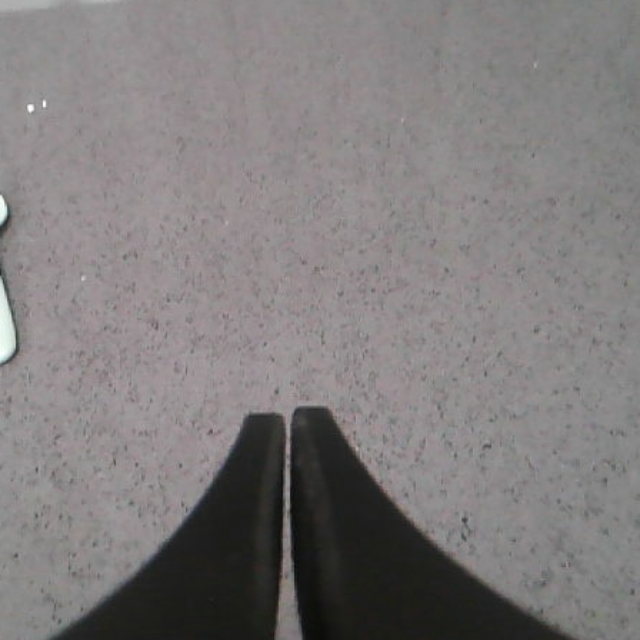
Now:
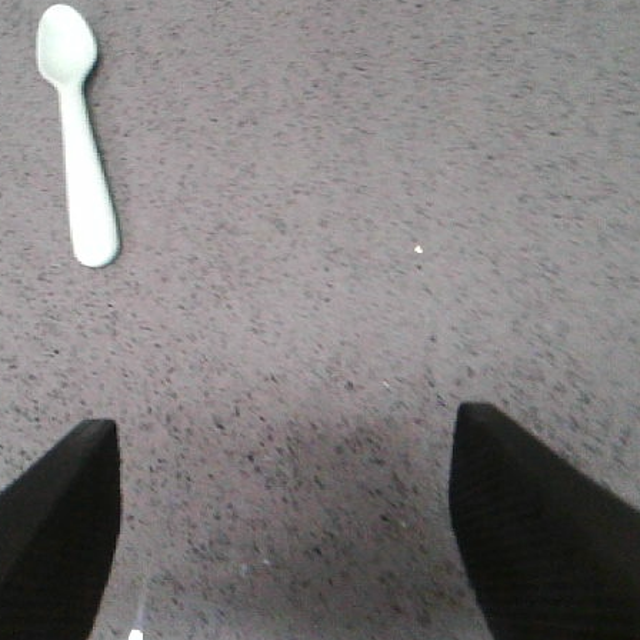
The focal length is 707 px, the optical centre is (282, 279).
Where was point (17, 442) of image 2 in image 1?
out of view
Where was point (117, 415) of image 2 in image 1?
[7, 475]
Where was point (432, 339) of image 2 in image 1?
[276, 392]
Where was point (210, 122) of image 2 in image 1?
[99, 257]
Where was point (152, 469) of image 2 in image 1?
[36, 514]
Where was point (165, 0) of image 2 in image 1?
[65, 180]
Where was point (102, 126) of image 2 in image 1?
[7, 264]
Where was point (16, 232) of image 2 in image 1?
out of view
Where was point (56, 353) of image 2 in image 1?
out of view
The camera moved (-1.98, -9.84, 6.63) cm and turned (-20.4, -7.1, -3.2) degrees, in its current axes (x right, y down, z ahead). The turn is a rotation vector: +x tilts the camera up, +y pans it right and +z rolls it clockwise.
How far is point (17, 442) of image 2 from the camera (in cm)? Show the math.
Match in image 1: out of view, so can't triangulate
Estimated depth: about 30.6 cm
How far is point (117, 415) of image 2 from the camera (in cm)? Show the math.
Match in image 1: (7, 475)
Lens distortion: small
With the camera's turn undone = (7, 475) rotated by (20.4, 7.1, 3.2) degrees = (108, 203)
Shift in y = 203 - 415 = -212 px
Pixels from centre = 203 - 279 = -76 px
Depth = (focal length * move down - pixels from centre * move ahead) / shift = (707 * (-9.84) - (-76) * 6.63) / (-212) = (-6956.88 - (-503.88)) / (-212) = -6453 / (-212) = 30.4 cm
